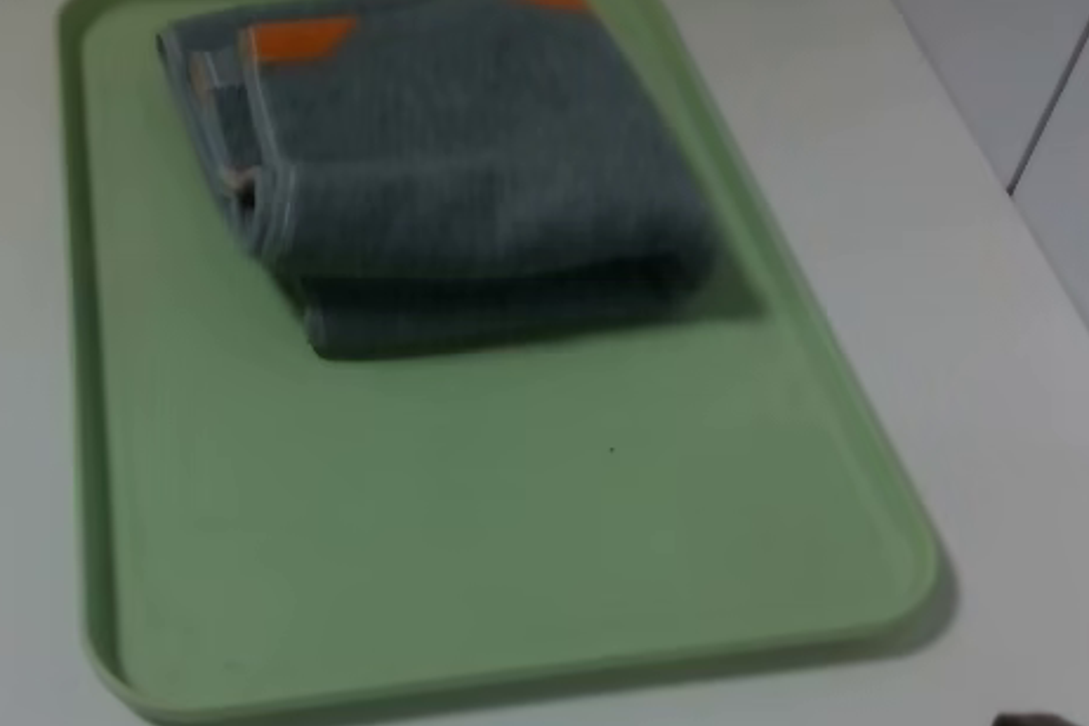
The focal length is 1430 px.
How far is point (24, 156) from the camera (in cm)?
56.6
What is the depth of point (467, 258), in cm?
49.7
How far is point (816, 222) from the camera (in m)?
0.565
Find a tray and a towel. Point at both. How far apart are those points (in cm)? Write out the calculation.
Tray: at (314, 531), depth ~ 46.2 cm
Towel: at (451, 166), depth ~ 50.4 cm
Difference in the image plane ~ 13.5 cm
Depth difference = 50.4 - 46.2 = 4.2 cm
Distance = sqrt(difference in the image plane**2 + depth difference**2) = sqrt(13.5**2 + 4.2**2) = 14.1 cm
